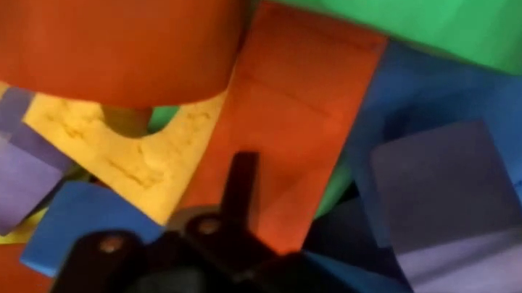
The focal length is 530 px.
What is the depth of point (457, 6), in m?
0.129
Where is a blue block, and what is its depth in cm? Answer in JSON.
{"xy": [88, 209], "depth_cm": 19.6}
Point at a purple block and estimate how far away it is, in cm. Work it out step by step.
Location: (449, 198)
Opposite edges: (390, 236), (519, 202)
Apparent size = √((519 − 390)² + (236 − 202)²) = 133 px
True size ≈ 3.7 cm
Distance = focal length × true size / apparent size = 530 × 3.7 / 133 = 14.7 cm
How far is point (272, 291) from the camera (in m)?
0.087
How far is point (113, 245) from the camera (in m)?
0.103
